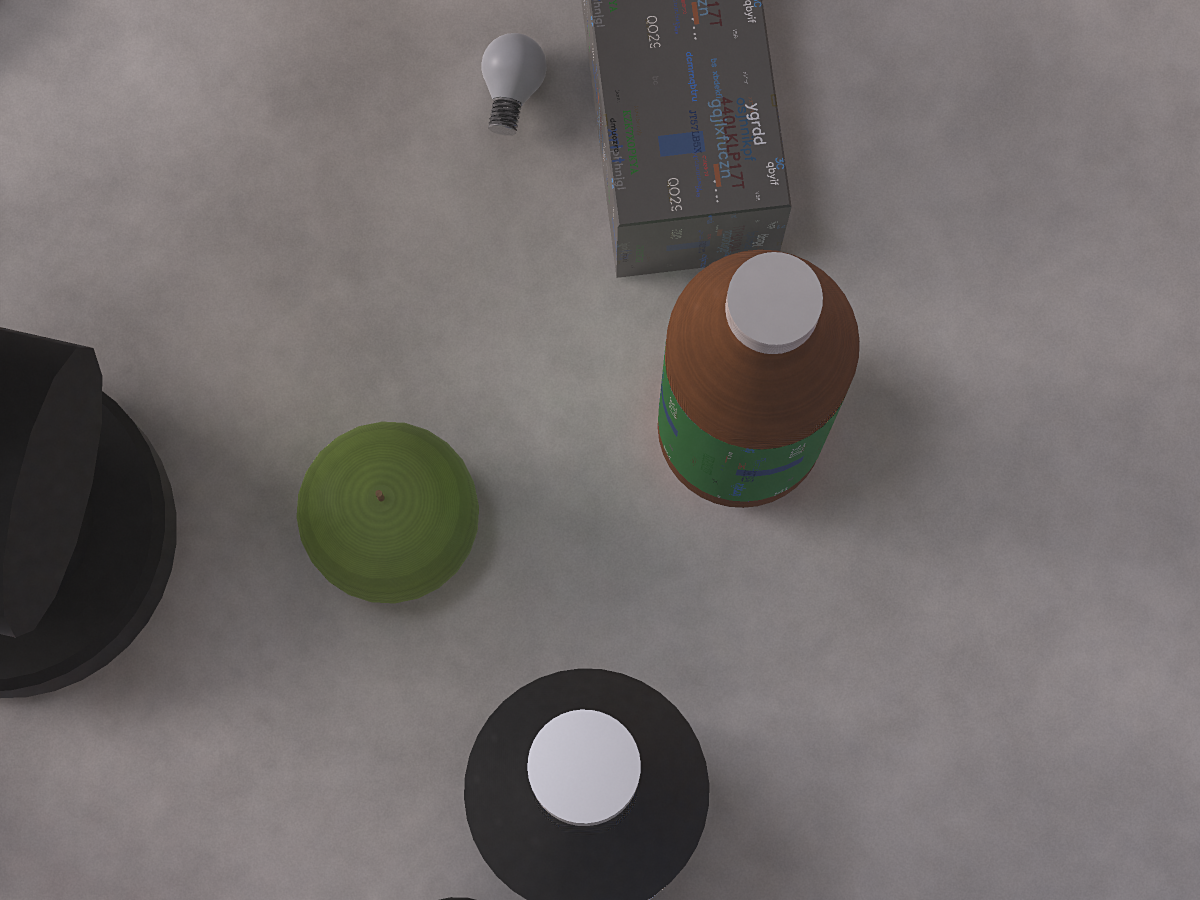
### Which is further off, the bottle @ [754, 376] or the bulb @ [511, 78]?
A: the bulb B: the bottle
A: the bulb

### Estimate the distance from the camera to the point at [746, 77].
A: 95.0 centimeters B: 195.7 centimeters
A: 95.0 centimeters

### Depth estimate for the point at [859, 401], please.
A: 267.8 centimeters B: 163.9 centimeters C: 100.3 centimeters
C: 100.3 centimeters

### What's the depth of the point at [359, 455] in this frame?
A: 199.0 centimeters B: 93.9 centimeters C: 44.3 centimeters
B: 93.9 centimeters

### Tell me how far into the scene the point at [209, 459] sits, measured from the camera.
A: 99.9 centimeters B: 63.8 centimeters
A: 99.9 centimeters

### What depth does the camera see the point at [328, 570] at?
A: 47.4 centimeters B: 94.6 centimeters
B: 94.6 centimeters

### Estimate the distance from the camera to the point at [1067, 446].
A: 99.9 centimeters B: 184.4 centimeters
A: 99.9 centimeters

